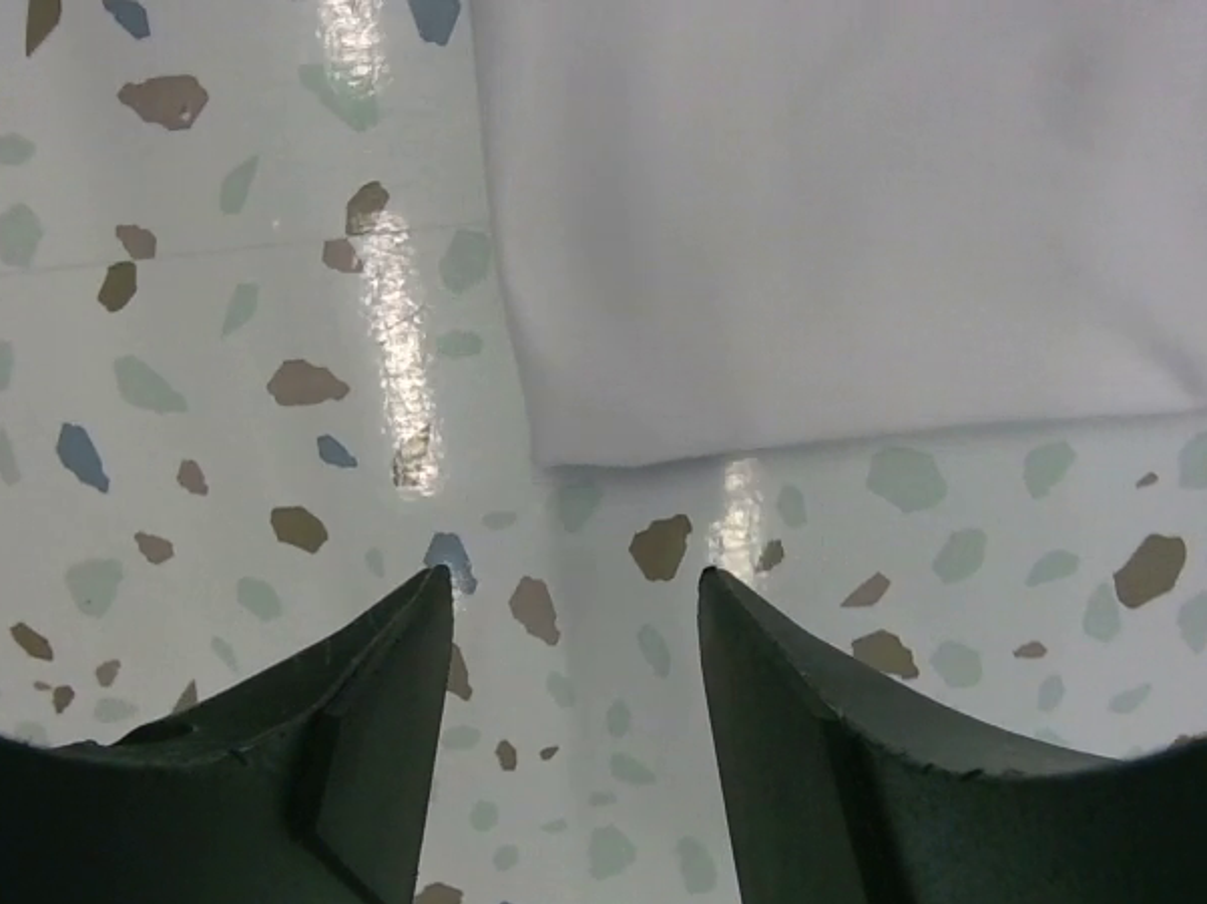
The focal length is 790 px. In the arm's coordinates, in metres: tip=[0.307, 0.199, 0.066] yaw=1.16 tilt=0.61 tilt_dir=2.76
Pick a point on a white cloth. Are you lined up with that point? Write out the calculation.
White cloth: at (790, 219)
Where the gripper would land, going straight down: (579, 502)
Error right in the image ~ 0.049 m
Error up in the image ~ 0.069 m
Image right, in the arm's axes = (cos(yaw), sin(yaw)) = (cos(1.16), sin(1.16)) = (0.399, 0.917)
Image up, in the arm's axes = (-sin(yaw), cos(yaw)) = (-0.917, 0.399)
Move = error right * image right + error up * image up = 0.049 * (0.399, 0.917) + 0.069 * (-0.917, 0.399) = (-0.044, 0.072) m
Target = tip + move = (0.307, 0.199) + (-0.044, 0.072) = (0.263, 0.271) m
Distance to move = sqrt((-0.044)**2 + 0.072**2) = 0.084 m
Lined up (within 0.02 m)? 0.084 >= 0.02, so no
